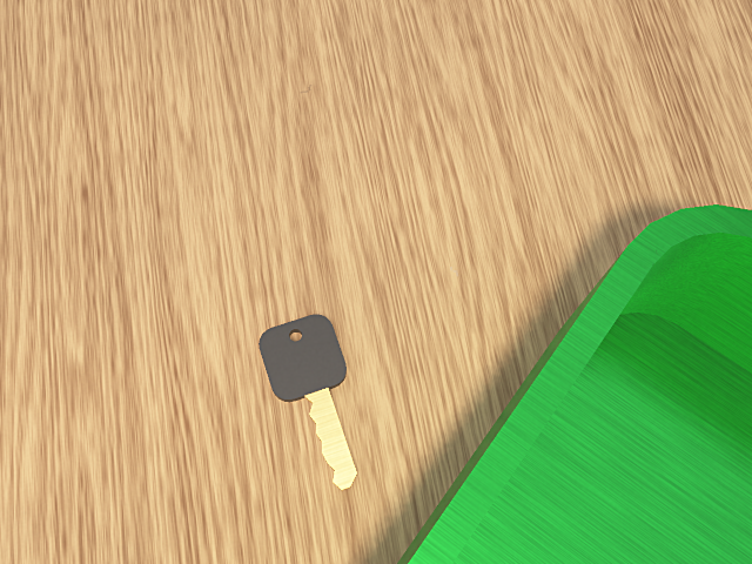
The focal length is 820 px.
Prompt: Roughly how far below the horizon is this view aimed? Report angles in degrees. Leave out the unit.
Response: 70

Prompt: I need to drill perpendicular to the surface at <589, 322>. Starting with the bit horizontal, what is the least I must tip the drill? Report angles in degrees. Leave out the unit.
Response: 90

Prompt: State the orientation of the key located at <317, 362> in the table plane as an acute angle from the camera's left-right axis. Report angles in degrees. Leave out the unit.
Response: 71

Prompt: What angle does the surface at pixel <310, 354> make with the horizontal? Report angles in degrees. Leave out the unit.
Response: 0

